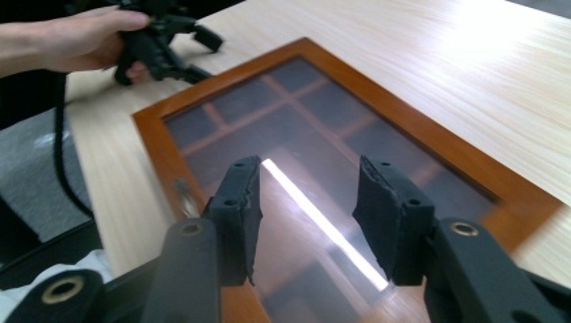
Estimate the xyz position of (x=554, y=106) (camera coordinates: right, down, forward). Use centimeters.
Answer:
(27.5, -5.5, 29.7)

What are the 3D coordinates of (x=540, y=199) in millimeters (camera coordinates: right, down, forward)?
(153, 23, 174)

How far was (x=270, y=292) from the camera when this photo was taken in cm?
17.3

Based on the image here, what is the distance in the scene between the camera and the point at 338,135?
244 millimetres

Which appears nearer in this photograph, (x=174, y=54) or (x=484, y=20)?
(x=174, y=54)

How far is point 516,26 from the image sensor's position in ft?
1.279

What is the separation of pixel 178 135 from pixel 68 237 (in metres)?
0.311

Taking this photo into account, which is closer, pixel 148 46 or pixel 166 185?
pixel 166 185

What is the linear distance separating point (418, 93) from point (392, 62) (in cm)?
6.4

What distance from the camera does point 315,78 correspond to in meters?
0.287

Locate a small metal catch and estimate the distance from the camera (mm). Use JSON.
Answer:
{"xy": [182, 193], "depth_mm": 206}

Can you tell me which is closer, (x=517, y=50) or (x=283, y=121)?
(x=283, y=121)

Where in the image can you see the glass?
(317,155)

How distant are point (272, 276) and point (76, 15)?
1.160 feet

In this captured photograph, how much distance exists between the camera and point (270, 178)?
226 millimetres

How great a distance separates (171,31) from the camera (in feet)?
1.204

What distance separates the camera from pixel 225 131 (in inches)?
10.05

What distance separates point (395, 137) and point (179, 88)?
283 mm

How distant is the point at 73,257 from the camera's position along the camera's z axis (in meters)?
0.401
